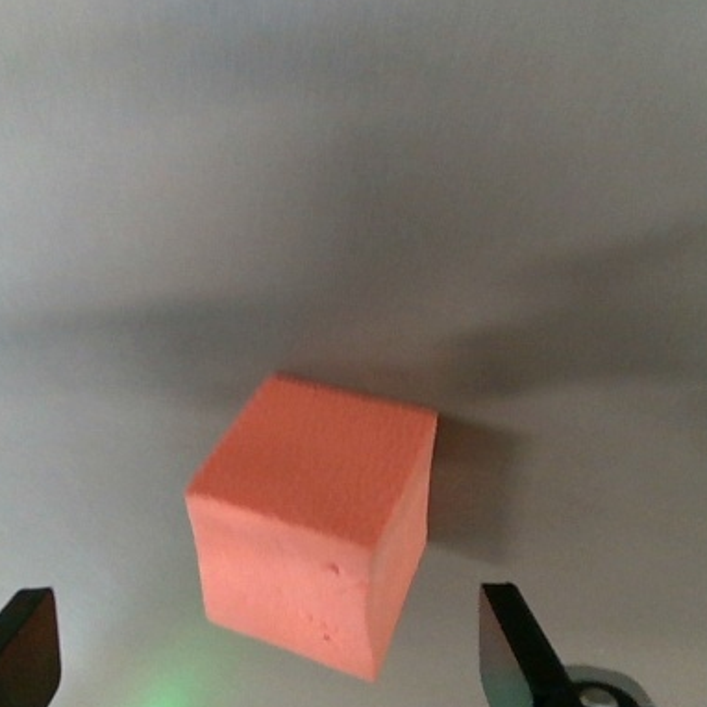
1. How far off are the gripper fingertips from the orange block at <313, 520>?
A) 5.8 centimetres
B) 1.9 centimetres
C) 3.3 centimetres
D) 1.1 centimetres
C)
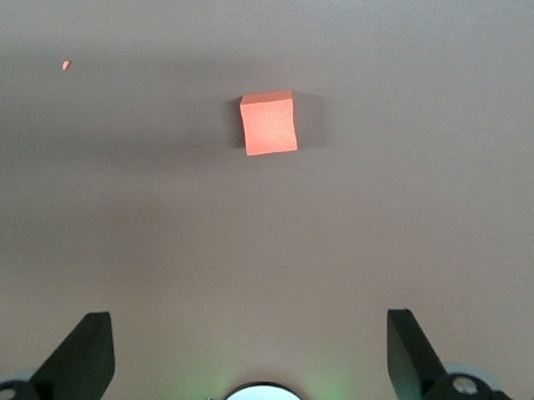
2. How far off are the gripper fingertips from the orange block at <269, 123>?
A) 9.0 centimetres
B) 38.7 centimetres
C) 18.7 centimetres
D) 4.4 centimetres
B)
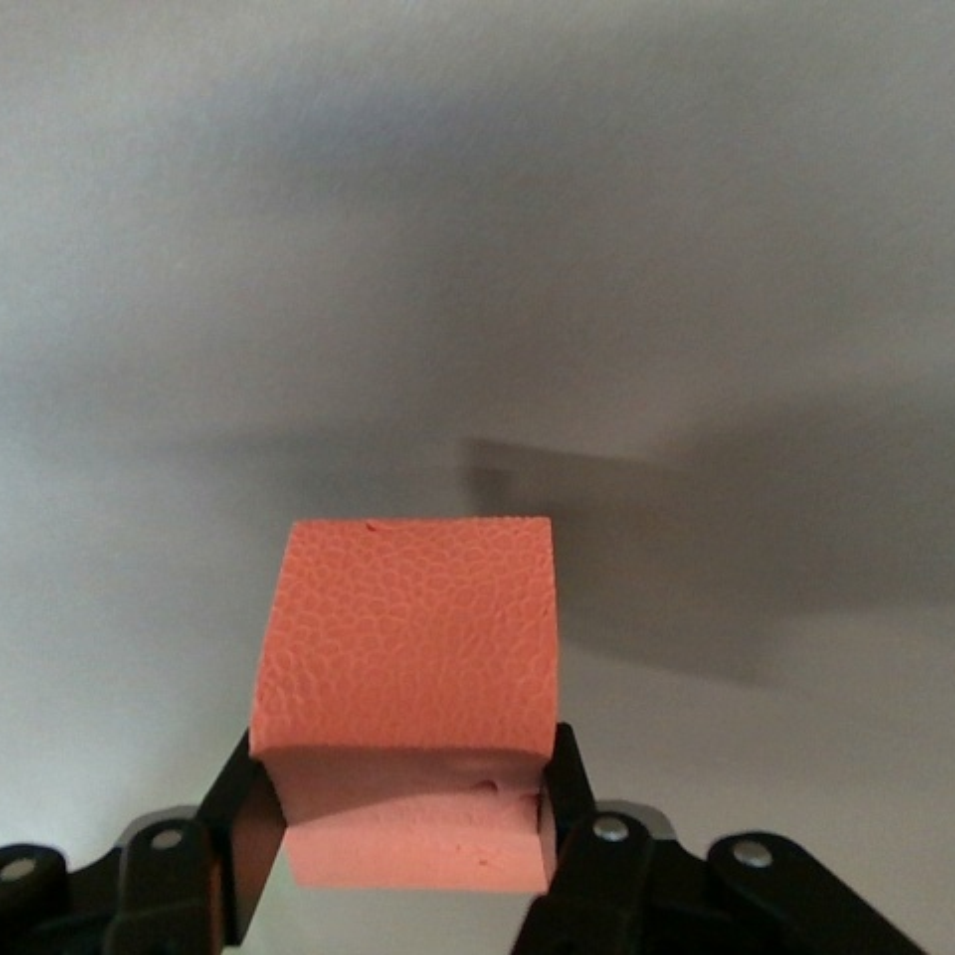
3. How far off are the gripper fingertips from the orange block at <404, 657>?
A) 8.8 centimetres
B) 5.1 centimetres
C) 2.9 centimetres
C)
